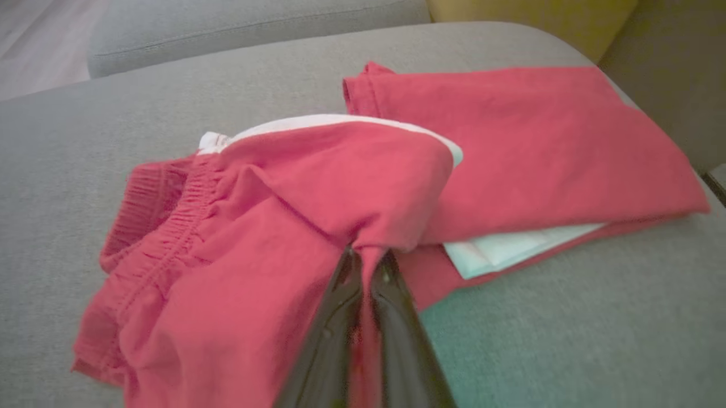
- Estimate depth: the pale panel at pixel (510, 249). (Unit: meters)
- around 0.147 m
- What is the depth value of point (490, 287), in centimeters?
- around 15.4 cm
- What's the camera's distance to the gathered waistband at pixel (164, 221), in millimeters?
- around 145 mm
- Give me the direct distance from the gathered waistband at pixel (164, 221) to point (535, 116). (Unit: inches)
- around 9.0 in
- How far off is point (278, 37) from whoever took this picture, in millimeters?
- around 401 mm
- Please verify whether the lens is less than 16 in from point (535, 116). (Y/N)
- Y
